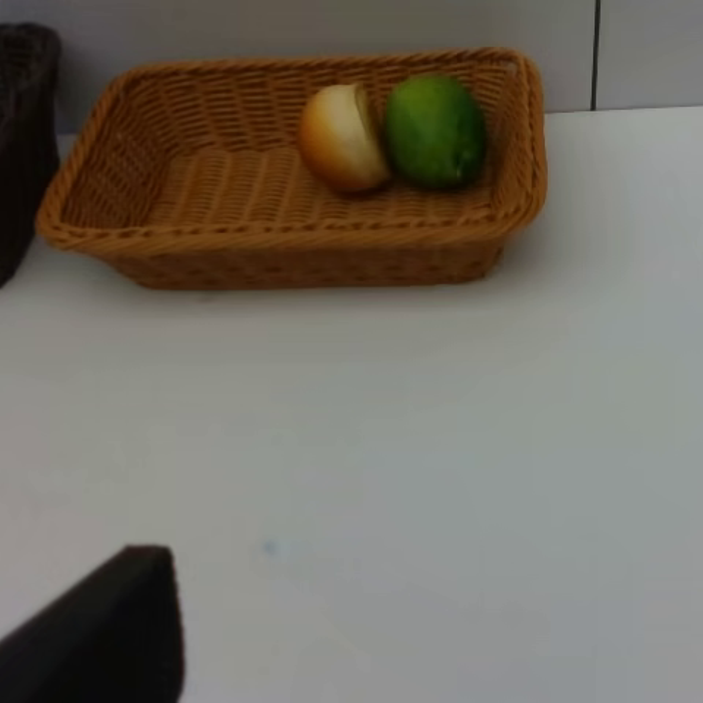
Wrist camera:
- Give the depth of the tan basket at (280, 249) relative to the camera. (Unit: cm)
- 46.3 centimeters
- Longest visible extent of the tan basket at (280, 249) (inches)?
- 10.9 inches
